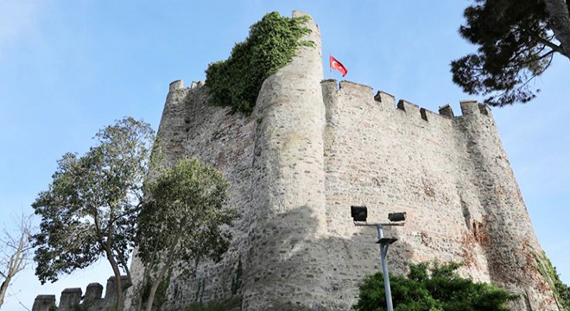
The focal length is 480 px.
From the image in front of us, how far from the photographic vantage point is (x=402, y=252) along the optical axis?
16.2m

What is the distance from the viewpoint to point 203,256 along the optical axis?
15.2 meters

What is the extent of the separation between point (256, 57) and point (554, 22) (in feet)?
34.8

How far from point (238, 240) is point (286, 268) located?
10.3 ft

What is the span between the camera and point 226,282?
1539 cm

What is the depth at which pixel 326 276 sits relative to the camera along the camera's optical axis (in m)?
13.7

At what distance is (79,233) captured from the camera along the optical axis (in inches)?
517

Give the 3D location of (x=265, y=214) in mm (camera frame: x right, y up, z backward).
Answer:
(-592, -1802, -14547)

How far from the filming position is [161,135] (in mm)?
21922

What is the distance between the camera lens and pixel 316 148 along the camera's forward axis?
16141 mm

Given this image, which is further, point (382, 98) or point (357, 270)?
point (382, 98)

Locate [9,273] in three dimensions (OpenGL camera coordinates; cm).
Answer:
(-853, -366, -1481)

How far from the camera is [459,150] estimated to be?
20.9 metres

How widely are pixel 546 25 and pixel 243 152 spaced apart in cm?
1076

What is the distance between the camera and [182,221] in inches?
535

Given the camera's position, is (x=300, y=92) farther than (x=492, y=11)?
Yes

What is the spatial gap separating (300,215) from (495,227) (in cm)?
934

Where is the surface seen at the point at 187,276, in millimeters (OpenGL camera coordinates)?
(-3214, -3986, -15797)

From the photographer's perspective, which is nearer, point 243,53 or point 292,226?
point 292,226

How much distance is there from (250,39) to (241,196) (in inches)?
270

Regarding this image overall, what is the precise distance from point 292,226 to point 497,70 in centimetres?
770
